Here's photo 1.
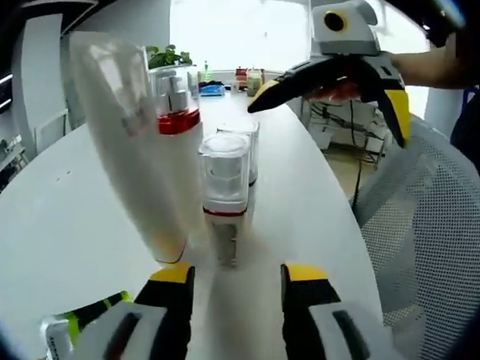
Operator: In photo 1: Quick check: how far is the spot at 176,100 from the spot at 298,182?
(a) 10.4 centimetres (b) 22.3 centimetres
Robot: (b) 22.3 centimetres
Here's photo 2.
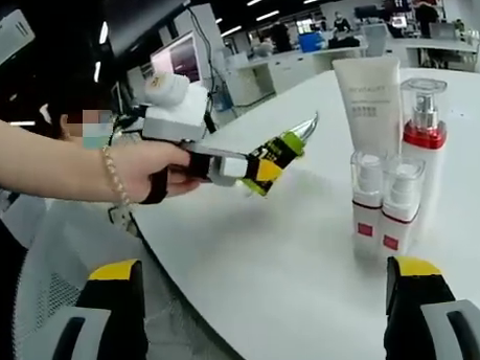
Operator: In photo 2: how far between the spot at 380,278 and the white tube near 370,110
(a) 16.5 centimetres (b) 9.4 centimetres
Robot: (a) 16.5 centimetres
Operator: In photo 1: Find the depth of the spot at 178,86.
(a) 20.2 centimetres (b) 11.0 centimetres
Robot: (b) 11.0 centimetres
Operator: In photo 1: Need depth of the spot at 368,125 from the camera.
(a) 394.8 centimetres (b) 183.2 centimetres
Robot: (b) 183.2 centimetres
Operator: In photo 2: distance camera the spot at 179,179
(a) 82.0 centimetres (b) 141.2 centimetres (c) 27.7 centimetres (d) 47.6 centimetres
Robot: (c) 27.7 centimetres
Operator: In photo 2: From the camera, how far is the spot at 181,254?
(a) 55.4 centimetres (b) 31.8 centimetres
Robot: (b) 31.8 centimetres
